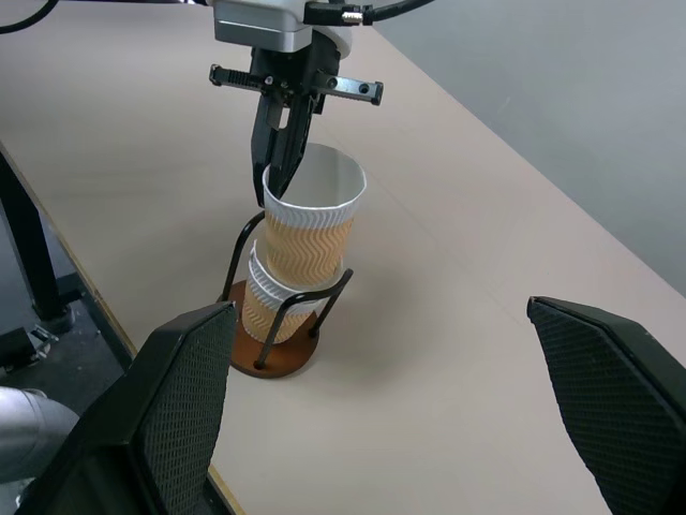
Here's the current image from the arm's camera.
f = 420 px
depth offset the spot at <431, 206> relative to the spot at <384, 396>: 21.4 centimetres
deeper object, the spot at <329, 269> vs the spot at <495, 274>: the spot at <495, 274>
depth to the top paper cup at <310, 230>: 27.3 centimetres
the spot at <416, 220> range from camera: 57.6 centimetres
